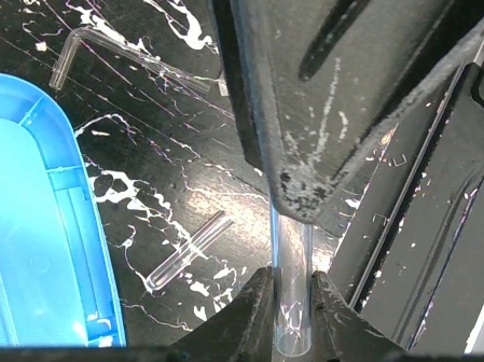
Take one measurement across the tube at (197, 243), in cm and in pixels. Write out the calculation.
Real size ≈ 7.7 cm
Edge pixels: (147, 288), (228, 217)
Size in the image = √((228 − 147)² + (288 − 217)²) = 108 px
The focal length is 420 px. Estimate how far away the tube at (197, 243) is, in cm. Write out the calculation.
Distance from the camera = focal length × real size ÷ size in the image = 420 × 7.7 ÷ 108 = 29.9 cm
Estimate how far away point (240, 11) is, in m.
0.075
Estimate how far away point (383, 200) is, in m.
0.372
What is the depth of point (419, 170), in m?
0.382
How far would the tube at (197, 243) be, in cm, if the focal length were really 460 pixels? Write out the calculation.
Distance from the camera = focal length × real size ÷ size in the image = 460 × 7.7 ÷ 108 = 32.8 cm
